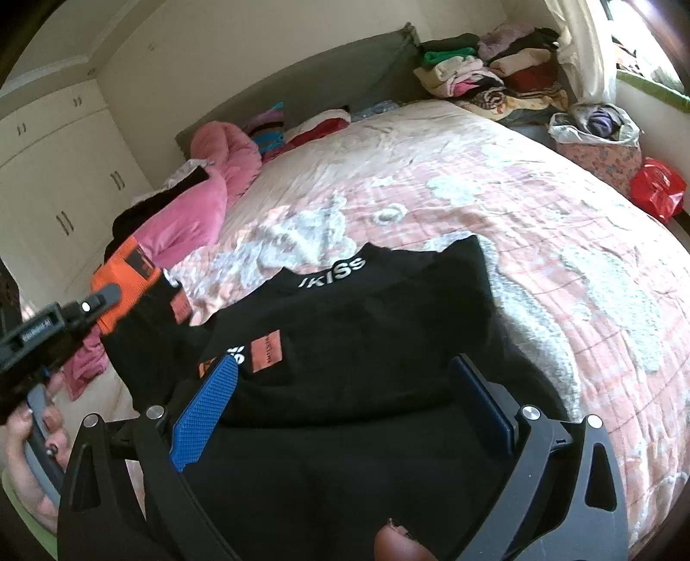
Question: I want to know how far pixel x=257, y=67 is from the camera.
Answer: about 60.7 in

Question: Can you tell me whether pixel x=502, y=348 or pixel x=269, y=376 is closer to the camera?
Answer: pixel x=502, y=348

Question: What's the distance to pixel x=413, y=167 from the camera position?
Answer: about 23.1 in

